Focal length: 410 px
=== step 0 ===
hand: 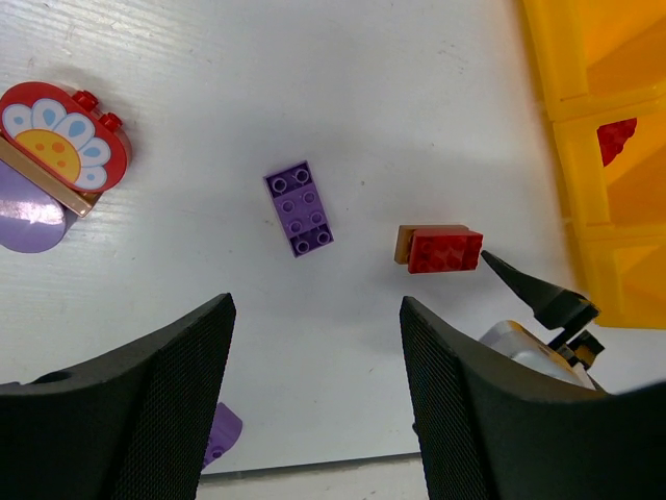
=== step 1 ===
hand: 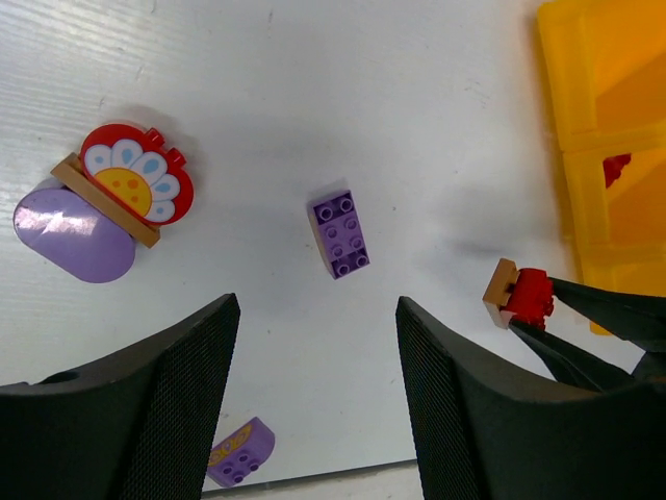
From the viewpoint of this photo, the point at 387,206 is 0.33 metres away.
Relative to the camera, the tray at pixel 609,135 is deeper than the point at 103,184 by 0.10 metres.
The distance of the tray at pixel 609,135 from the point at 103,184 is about 0.37 metres.
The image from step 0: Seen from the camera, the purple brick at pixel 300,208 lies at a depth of 0.28 metres.
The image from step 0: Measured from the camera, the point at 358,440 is 0.41 metres away.
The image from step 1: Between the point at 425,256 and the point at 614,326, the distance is 0.15 metres.
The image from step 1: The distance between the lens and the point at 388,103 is 0.30 metres.
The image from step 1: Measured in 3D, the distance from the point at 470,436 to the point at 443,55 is 0.30 metres.
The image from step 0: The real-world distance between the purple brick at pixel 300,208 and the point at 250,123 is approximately 0.07 metres.
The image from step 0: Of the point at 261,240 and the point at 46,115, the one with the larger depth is the point at 261,240.
